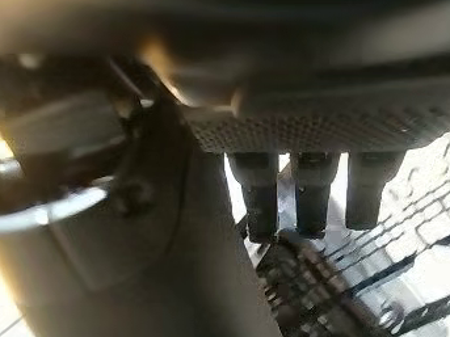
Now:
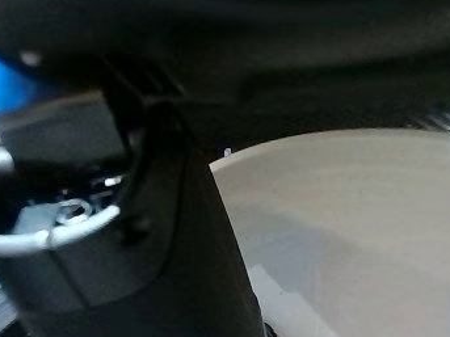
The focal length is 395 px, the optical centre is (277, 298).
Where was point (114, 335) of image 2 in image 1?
on the gripper
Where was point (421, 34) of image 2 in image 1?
on the gripper
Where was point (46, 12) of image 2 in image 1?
on the gripper
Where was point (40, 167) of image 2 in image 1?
on the gripper
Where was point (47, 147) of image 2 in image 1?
on the gripper
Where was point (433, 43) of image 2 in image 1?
on the gripper
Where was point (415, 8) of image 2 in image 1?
on the gripper
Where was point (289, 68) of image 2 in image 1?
on the gripper
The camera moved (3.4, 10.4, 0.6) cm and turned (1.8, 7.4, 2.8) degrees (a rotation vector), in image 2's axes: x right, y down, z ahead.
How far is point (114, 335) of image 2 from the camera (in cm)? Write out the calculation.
Same point in image 1: it moves with the camera, so can't triangulate
Depth ≈ 6.2 cm
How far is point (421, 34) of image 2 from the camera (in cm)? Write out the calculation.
Same point in image 1: it moves with the camera, so can't triangulate
Depth ≈ 4.7 cm
